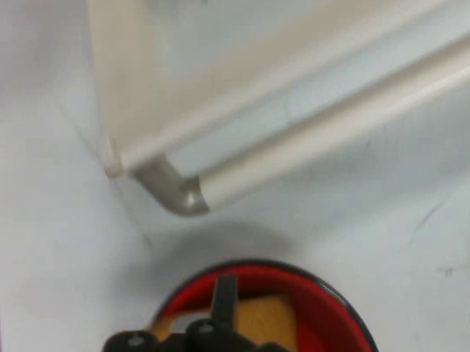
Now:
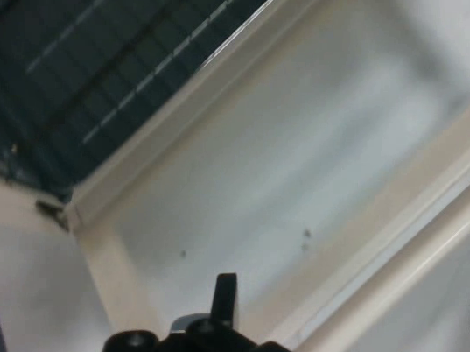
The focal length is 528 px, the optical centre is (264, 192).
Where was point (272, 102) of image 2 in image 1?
out of view
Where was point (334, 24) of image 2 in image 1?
out of view
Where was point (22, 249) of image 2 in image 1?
out of view
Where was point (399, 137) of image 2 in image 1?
out of view
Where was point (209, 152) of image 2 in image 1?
out of view
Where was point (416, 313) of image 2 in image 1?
[453, 148]
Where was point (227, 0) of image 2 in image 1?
out of view
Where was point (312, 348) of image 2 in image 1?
[321, 122]
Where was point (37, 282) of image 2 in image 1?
out of view
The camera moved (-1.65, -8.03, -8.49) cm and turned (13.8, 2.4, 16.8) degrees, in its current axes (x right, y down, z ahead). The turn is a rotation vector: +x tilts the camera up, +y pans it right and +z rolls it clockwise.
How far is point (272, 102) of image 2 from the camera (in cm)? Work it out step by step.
In image 1: out of view, so can't triangulate
Estimated depth ≈ 51.6 cm
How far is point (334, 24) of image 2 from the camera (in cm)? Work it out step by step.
In image 1: out of view, so can't triangulate
Estimated depth ≈ 51.2 cm
